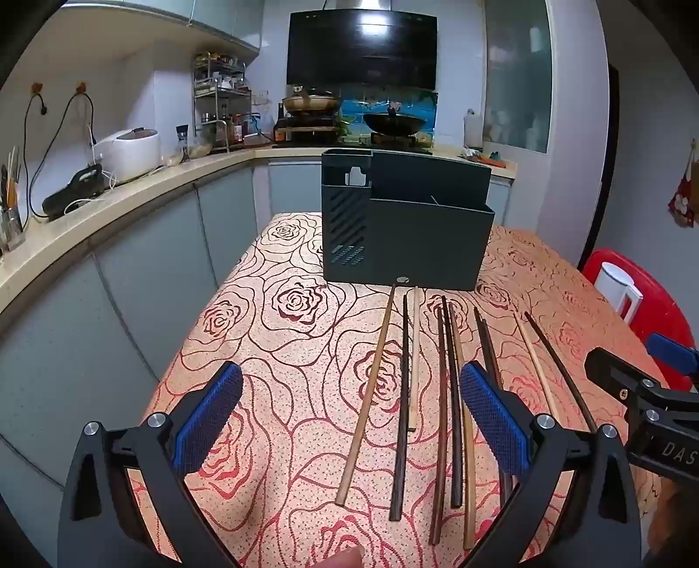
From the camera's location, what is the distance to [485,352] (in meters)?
0.247

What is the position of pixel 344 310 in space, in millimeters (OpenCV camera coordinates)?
(-5, 23, 306)

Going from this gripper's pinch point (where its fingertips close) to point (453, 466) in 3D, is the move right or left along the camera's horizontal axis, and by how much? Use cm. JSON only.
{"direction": "right", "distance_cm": 7.5}

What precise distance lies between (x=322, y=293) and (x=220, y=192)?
0.782 metres

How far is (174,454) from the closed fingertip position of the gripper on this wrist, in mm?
93

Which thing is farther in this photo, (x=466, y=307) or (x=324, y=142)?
(x=324, y=142)

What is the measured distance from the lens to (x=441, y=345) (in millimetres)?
258

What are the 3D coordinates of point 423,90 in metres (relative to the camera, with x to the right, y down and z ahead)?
(0.448, -1.200, 1.248)

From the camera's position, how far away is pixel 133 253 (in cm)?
48.7

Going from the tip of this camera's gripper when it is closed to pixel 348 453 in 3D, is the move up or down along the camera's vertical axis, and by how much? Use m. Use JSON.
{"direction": "down", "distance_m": 0.082}

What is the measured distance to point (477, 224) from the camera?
0.956ft

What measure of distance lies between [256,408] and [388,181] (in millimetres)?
289

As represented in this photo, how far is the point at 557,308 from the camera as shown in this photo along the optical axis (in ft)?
1.032

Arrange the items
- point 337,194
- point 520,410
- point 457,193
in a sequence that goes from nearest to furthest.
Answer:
point 520,410 < point 337,194 < point 457,193

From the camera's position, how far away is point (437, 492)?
0.137m

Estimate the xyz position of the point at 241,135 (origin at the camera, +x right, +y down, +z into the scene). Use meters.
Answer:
(-0.600, -0.869, 1.243)

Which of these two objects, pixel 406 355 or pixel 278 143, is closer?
pixel 406 355

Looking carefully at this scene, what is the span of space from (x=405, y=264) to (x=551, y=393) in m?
0.231

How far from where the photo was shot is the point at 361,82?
1.178m

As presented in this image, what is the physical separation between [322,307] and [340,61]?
1524 millimetres

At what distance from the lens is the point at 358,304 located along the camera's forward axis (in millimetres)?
315

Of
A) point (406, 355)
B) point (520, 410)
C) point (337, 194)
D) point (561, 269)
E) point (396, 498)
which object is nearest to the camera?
point (520, 410)

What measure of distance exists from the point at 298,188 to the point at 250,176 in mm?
231

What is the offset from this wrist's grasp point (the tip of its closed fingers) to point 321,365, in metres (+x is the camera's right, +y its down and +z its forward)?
(-0.025, 0.034, 0.108)

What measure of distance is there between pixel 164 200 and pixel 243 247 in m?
0.556

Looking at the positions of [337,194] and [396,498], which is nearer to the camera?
[396,498]

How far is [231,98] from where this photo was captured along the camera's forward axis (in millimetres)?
1152
